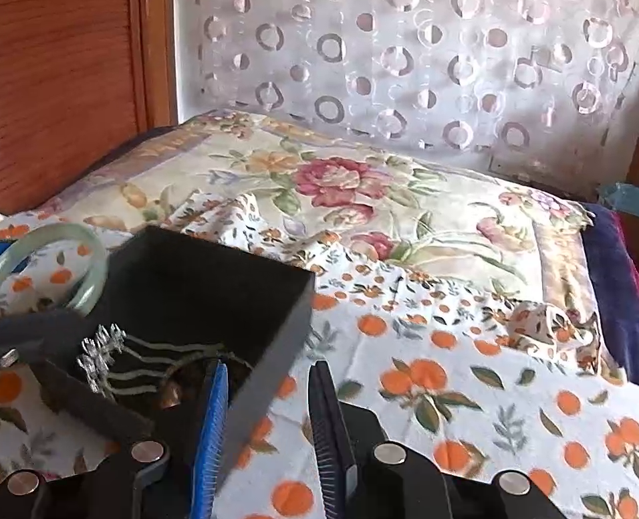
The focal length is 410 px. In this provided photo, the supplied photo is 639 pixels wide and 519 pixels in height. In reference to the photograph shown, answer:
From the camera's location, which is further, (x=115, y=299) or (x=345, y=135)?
(x=345, y=135)

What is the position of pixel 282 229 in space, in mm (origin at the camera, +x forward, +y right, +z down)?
(895, -80, -65)

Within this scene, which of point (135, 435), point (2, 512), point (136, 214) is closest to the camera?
point (2, 512)

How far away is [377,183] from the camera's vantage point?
1.103 m

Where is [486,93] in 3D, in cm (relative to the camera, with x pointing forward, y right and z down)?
(171.8, 80.5, -77.4)

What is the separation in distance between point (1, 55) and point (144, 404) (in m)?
0.942

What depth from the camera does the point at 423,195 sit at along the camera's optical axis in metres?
1.073

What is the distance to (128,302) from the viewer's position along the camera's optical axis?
0.259 m

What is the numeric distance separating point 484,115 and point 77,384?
6.565 feet

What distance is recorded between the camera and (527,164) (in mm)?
1802

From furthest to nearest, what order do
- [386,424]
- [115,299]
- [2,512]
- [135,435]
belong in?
[115,299]
[386,424]
[135,435]
[2,512]

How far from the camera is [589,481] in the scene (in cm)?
18.8

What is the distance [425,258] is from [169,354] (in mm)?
683

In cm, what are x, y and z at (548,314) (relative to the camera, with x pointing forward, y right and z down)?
(64.7, 40.9, 9.3)

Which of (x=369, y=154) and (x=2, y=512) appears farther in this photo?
(x=369, y=154)

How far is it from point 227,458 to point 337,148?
3.966ft

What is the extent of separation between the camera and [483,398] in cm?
24.0

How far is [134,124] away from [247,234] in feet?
2.450

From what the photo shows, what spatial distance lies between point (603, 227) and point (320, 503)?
122.1 centimetres

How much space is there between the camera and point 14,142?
77.1 centimetres

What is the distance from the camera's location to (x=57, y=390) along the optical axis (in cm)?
18.3

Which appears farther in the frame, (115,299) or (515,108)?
(515,108)

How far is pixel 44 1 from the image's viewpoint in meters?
0.702
